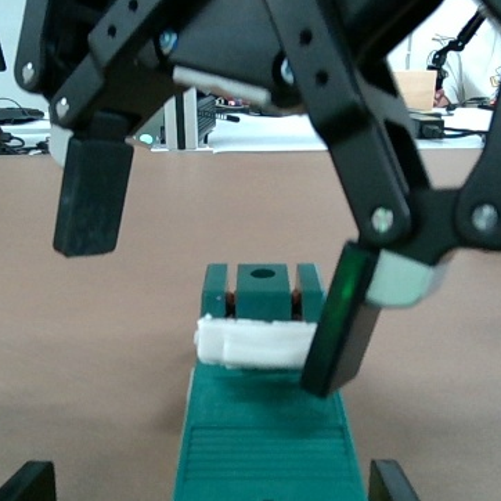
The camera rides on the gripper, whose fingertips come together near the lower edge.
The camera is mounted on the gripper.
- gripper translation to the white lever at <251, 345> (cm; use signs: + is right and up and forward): +1.1, +4.8, -1.2
